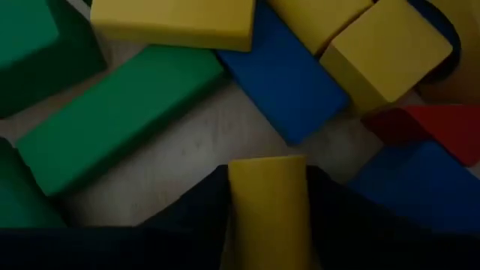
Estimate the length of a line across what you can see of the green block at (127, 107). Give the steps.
Actual size ≈ 8.1 cm
Edges: (33, 175), (208, 50)
Size in pixels = √((208 - 33)² + (175 - 50)²) = 215 px
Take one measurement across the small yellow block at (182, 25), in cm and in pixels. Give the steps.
Actual size ≈ 5.2 cm
Edges: (94, 25), (251, 25)
Size in pixels = 251 - 94 = 157 px
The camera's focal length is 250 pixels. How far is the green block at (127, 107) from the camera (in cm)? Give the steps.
Depth = focal length · actual size / size in pixels = 250 · 8.1 / 215 = 9.4 cm
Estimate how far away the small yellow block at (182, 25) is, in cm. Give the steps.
Depth = focal length · actual size / size in pixels = 250 · 5.2 / 157 = 8.3 cm
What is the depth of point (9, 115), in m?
0.108
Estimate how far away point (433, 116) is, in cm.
7.1
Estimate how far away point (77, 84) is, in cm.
11.0
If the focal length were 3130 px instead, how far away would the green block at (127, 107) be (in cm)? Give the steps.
Depth = focal length · actual size / size in pixels = 3130 · 8.1 / 215 = 117.9 cm
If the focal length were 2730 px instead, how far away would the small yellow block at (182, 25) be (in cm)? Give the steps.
Depth = focal length · actual size / size in pixels = 2730 · 5.2 / 157 = 90.4 cm
